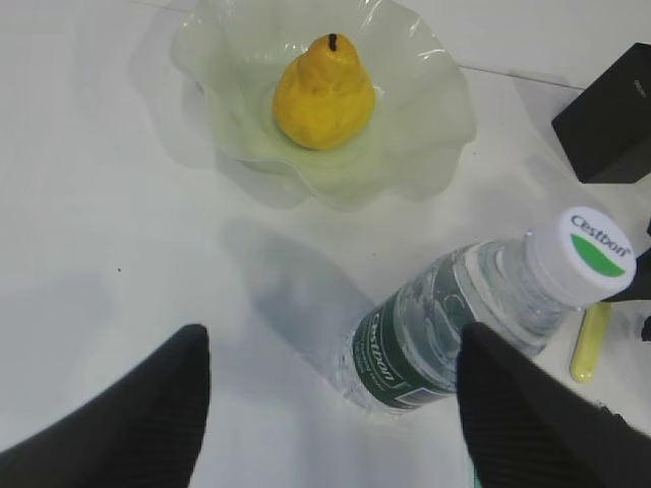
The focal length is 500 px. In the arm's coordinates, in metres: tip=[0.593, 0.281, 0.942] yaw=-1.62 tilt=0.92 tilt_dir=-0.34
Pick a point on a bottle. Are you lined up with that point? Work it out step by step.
Bottle: at (449, 324)
Spot straight below the gripper: (210, 438)
Error right in the image: about 0.074 m
Error up in the image: about 0.036 m
Image right, in the arm's axes = (cos(yaw), sin(yaw)) = (cos(-1.62), sin(-1.62)) = (-0.049, -0.999)
Image up, in the arm's axes = (-sin(yaw), cos(yaw)) = (0.999, -0.049)
Move = error right * image right + error up * image up = 0.074 * (-0.049, -0.999) + 0.036 * (0.999, -0.049) = (0.032, -0.076) m
New position = tip + move = (0.593, 0.281) + (0.032, -0.076) = (0.625, 0.205) m
Length of the move = sqrt(0.032^2 + (-0.076)^2) = 0.082 m
Lined up (within 0.02 m)? 0.082 >= 0.02, so no
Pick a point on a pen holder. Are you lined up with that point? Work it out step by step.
Pen holder: at (612, 117)
Spot straight below the gripper: (210, 438)
Error right in the image: about 0.301 m
Error up in the image: about 0.265 m
Image right, in the arm's axes = (cos(yaw), sin(yaw)) = (cos(-1.62), sin(-1.62)) = (-0.049, -0.999)
Image up, in the arm's axes = (-sin(yaw), cos(yaw)) = (0.999, -0.049)
Move = error right * image right + error up * image up = 0.301 * (-0.049, -0.999) + 0.265 * (0.999, -0.049) = (0.250, -0.314) m
New position = tip + move = (0.593, 0.281) + (0.250, -0.314) = (0.843, -0.033) m
Length of the move = sqrt(0.250^2 + (-0.314)^2) = 0.401 m
Lined up (within 0.02 m)? 0.401 >= 0.02, so no
